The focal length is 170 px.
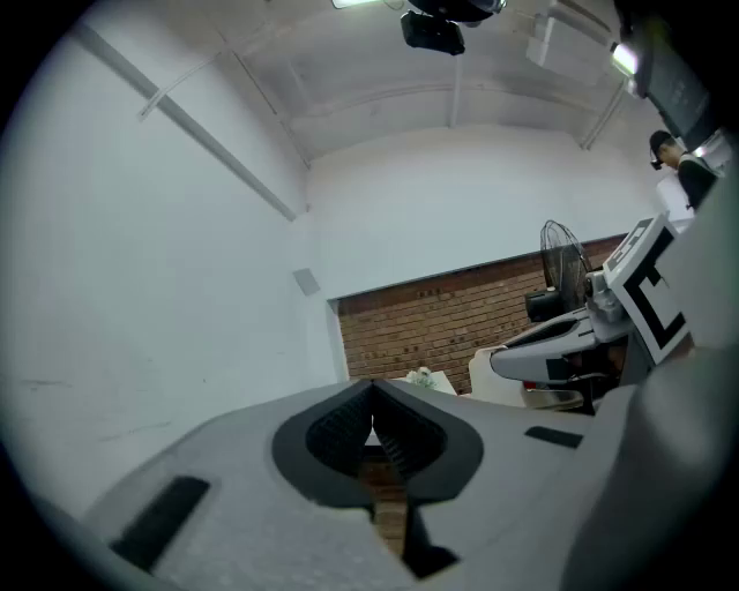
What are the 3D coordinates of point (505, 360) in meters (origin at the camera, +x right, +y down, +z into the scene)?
(0.133, 0.066, 0.140)

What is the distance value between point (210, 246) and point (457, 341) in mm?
1689

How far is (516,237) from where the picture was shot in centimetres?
115.4

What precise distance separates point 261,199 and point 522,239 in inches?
81.35

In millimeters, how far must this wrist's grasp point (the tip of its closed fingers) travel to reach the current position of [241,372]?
870

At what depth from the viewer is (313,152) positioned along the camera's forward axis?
5.499ft

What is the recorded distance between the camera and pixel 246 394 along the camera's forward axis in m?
0.64

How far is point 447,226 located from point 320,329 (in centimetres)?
130.2

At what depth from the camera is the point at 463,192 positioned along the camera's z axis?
1.30 metres

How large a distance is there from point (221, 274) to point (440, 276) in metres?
1.48

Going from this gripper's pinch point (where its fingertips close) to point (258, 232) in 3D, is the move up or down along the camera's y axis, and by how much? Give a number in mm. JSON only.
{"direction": "up", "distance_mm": 452}

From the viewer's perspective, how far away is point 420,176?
1.41 meters

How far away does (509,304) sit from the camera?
1222 mm

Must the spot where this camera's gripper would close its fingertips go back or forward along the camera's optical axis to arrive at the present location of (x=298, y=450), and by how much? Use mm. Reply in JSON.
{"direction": "back", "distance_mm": 67}

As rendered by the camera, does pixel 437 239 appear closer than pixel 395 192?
Yes

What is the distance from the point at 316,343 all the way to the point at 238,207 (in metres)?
1.08

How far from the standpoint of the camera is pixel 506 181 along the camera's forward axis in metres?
1.23

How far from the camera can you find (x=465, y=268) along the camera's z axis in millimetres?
1248

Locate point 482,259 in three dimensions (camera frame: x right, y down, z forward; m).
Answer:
(0.867, -0.269, 1.197)

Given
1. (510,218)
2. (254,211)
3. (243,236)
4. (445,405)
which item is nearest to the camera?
(445,405)

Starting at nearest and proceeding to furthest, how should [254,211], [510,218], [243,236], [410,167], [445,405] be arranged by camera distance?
[445,405] → [243,236] → [254,211] → [510,218] → [410,167]

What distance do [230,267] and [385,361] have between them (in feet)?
4.12

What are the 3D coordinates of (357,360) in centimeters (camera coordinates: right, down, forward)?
(-10.5, 57.1, 142.8)

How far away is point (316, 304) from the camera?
1.36 metres

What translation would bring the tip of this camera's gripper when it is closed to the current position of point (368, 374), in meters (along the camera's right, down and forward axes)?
(-0.014, 0.625, 1.274)

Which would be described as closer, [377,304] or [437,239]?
[437,239]
